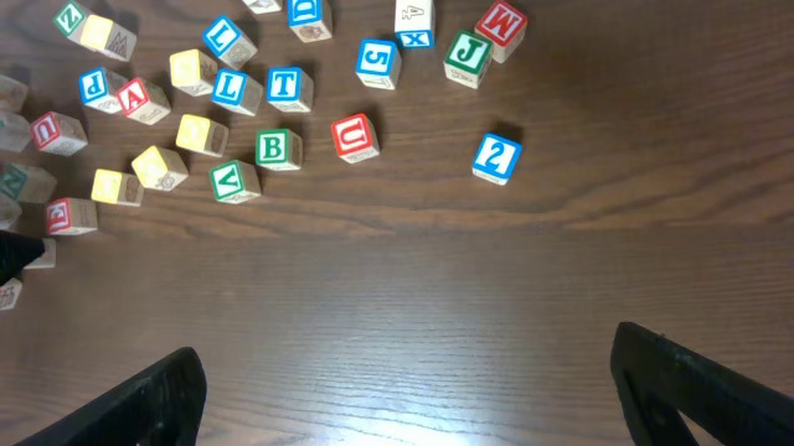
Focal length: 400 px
Along the camera's viewing axis, the yellow block at (106, 190) is 37.8cm out.
The left/right displacement of the yellow block at (106, 190) relative to the tool tip is 27.4cm to the left.
The left/right displacement of the yellow cube at (158, 166) relative to the tool tip is 21.8cm to the left.
Looking down the gripper's axis, the fingertips are behind the yellow cube at (158, 166) by 28.2cm.
